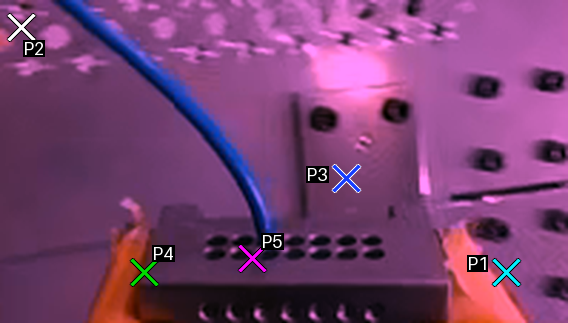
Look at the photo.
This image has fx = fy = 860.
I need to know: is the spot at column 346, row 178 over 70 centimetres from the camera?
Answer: no
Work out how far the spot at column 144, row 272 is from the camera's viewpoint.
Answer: approx. 11.3 centimetres
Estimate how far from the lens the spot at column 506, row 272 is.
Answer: approx. 36.6 centimetres
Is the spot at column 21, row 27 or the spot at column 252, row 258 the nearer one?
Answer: the spot at column 252, row 258
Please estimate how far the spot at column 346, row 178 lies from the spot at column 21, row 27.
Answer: approx. 13.5 centimetres
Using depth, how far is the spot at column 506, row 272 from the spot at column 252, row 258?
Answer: approx. 27.2 centimetres
